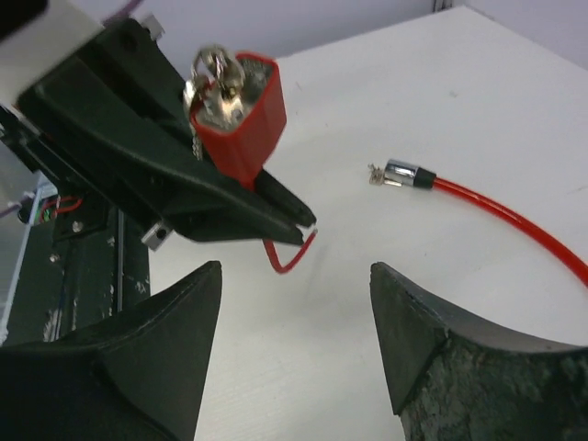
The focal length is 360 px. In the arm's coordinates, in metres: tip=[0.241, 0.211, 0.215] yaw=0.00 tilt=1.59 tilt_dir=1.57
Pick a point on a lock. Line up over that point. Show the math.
Lock: at (233, 105)
Spot straight below the gripper: (331, 404)
Offset right in the picture: about -0.009 m
Offset up in the picture: about 0.014 m
Picture right, in the arm's axes = (cos(yaw), sin(yaw)) = (cos(0.00), sin(0.00)) = (1.000, 0.000)
Picture up, in the arm's axes = (-sin(yaw), cos(yaw)) = (0.000, 1.000)
Move = offset right * picture right + offset up * picture up = -0.009 * (1.000, 0.000) + 0.014 * (0.000, 1.000) = (-0.009, 0.014) m
Target = tip + move = (0.241, 0.211) + (-0.009, 0.014) = (0.232, 0.225) m
Distance to move = sqrt((-0.009)^2 + 0.014^2) = 0.017 m
Lined up to begin with (within 0.02 m)? 0.017 < 0.02, so yes
